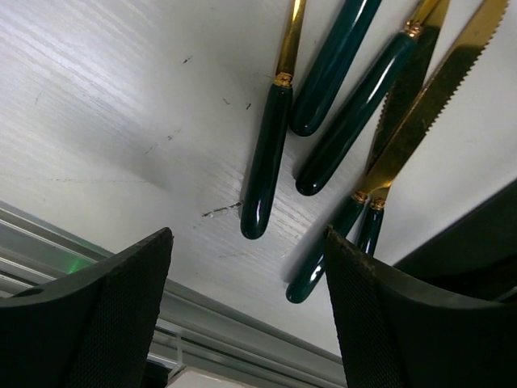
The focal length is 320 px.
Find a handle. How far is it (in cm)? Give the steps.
Location: (329, 70)
Opposite edges: (318, 56), (347, 71)
Size in pixels = √((347 − 318)² + (71 − 56)²) = 33 px
Real size ≈ 1.4 cm
Distance = focal length × real size ÷ size in pixels = 320 × 1.4 ÷ 33 = 13.6 cm
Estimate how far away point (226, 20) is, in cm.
12.2
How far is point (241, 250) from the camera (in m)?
0.190
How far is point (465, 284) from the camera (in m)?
0.177
